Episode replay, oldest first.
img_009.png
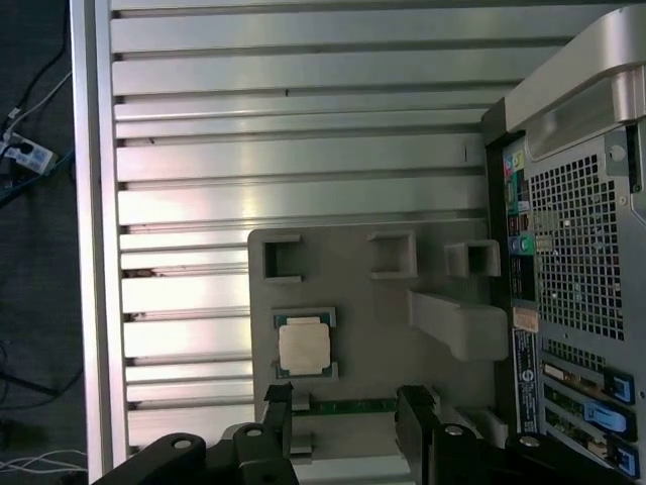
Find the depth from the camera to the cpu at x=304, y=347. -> 33.9 centimeters
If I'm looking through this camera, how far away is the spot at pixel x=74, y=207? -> 116.8 centimeters
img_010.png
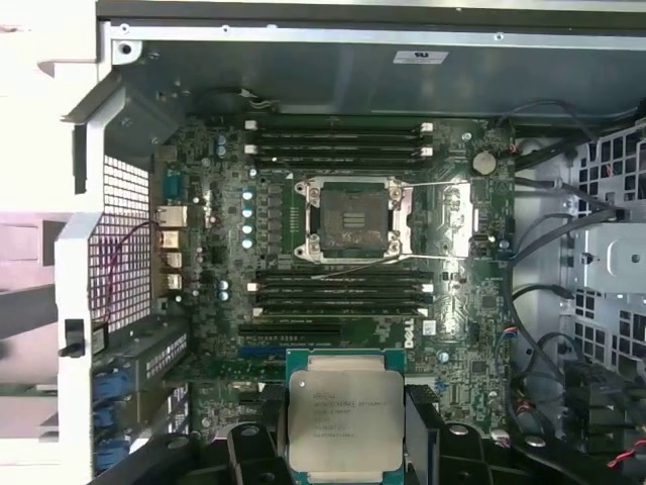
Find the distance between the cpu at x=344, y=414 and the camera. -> 14.4 centimeters
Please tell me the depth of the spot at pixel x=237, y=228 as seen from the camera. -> 35.2 centimeters
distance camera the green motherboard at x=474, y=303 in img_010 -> 35.9 centimeters
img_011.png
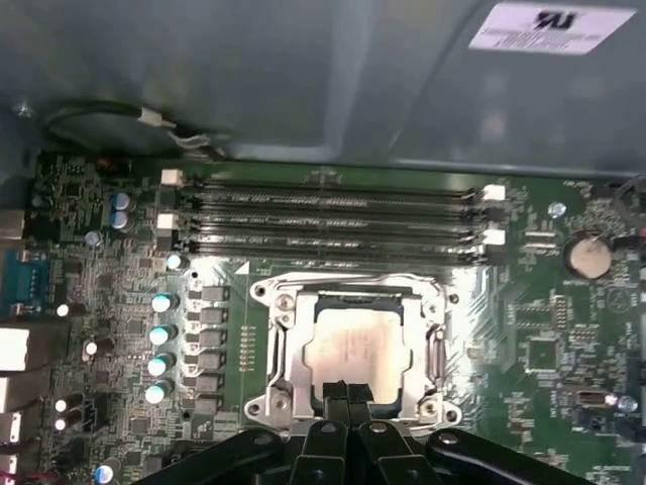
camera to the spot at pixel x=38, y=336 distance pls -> 17.0 centimeters
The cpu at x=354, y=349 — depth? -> 18.7 centimeters
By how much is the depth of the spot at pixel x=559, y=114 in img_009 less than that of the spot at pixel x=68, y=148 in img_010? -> 8.6 centimeters
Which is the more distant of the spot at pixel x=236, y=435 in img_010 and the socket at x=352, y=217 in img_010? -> the socket at x=352, y=217 in img_010
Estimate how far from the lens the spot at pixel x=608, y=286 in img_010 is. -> 27.7 centimeters
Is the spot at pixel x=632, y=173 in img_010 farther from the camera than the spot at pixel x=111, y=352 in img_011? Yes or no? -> yes
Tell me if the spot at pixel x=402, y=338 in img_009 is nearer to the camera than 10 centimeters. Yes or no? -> no
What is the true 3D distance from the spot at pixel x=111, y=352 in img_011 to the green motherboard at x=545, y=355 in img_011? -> 21.4 centimeters
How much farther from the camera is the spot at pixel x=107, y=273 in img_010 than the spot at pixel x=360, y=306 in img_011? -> 5.5 centimeters
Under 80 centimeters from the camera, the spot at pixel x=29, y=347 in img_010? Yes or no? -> yes
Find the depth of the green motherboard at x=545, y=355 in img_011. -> 19.8 centimeters
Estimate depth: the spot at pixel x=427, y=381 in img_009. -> 35.6 centimeters
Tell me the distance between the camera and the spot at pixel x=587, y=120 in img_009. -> 24.2 centimeters
